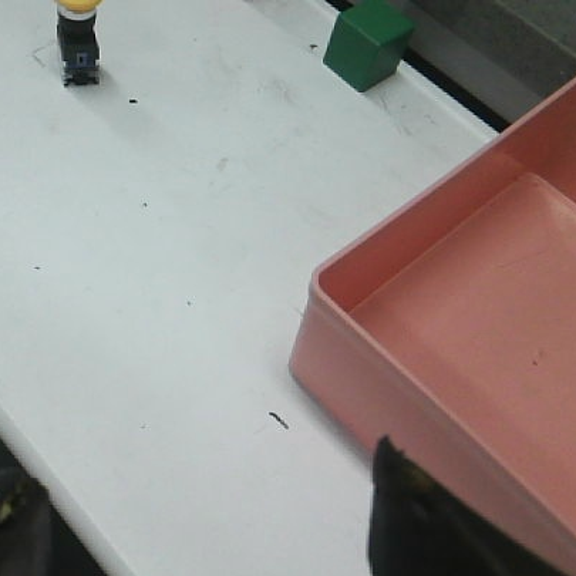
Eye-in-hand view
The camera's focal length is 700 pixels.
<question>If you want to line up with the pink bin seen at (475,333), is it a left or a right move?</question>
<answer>right</answer>
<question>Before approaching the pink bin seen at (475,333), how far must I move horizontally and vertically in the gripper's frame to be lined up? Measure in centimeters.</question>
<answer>right 19.2, then down 10.7</answer>
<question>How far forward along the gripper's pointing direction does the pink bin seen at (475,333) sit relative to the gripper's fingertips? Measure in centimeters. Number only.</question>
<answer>36.1</answer>
